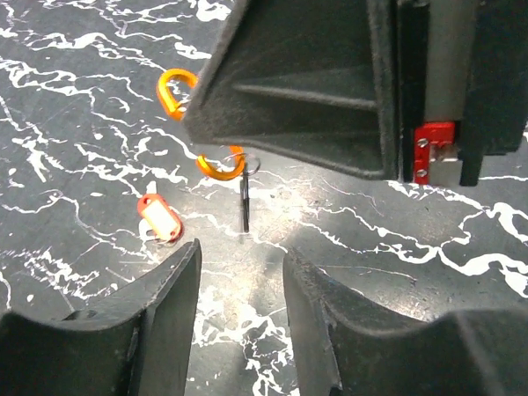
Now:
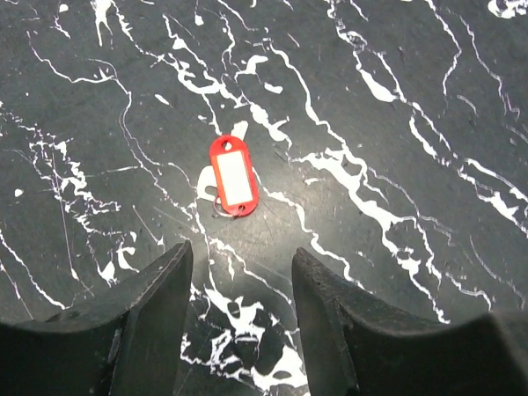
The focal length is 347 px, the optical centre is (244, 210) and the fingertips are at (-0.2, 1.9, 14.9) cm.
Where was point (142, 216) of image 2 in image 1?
[114, 271]
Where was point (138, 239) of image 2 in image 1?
[118, 286]
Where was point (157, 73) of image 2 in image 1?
[86, 180]
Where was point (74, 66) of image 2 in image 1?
[33, 202]
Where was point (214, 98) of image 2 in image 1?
[128, 177]
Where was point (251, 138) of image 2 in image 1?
[160, 189]
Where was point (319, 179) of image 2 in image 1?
[213, 192]
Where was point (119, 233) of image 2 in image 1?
[104, 289]
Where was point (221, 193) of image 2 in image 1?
[156, 231]
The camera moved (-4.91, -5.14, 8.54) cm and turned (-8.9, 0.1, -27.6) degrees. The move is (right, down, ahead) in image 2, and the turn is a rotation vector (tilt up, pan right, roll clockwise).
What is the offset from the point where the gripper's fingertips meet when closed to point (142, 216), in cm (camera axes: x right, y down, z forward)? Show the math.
Match in image 1: (114, 271)
Lens distortion: small
With the camera's turn undone = (114, 271) rotated by (8.9, -0.1, 27.6) degrees = (113, 152)
Shift in y = 152 − 216 = -64 px
Pixels from centre = 152 − 210 = -58 px
Depth = (focal length × move down − pixels from centre × move ahead) ÷ shift = (347 × (-5.14) − (-58) × 8.54) ÷ (-64) = (-1783.58 − (-495.32)) ÷ (-64) = -1288.26 ÷ (-64) = 20.1 cm
Right of the camera = (x − centre x) × depth ÷ focal length = (142 − 244) × 20.1 ÷ 347 = -5.9 cm
Down from the camera = (y − centre y) × depth ÷ focal length = (216 − 210) × 20.1 ÷ 347 = 0.3 cm
From the fingertips = (right, down, depth) − fingertips = (-5.9, 0.3, 20.1) − (-0.2, 1.9, 14.9) = (-5.7, -1.6, 5.2) cm
Between the fingers? no
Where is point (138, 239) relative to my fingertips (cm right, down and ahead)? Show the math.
Match in image 1: (118, 286)
Lens distortion: small
With the camera's turn undone = (118, 286) rotated by (8.9, -0.1, 27.6) degrees = (110, 167)
Shift in y = 167 − 239 = -72 px
Pixels from centre = 167 − 210 = -43 px
Depth = (focal length × move down − pixels from centre × move ahead) ÷ shift = (347 × (-5.14) − (-43) × 8.54) ÷ (-72) = (-1783.58 − (-367.22)) ÷ (-72) = -1416.36 ÷ (-72) = 19.7 cm
Right of the camera = (x − centre x) × depth ÷ focal length = (138 − 244) × 19.7 ÷ 347 = -6.0 cm
Down from the camera = (y − centre y) × depth ÷ focal length = (239 − 210) × 19.7 ÷ 347 = 1.6 cm
From the fingertips = (right, down, depth) − fingertips = (-6.0, 1.6, 19.7) − (-0.2, 1.9, 14.9) = (-5.8, -0.3, 4.8) cm
Between the fingers? no
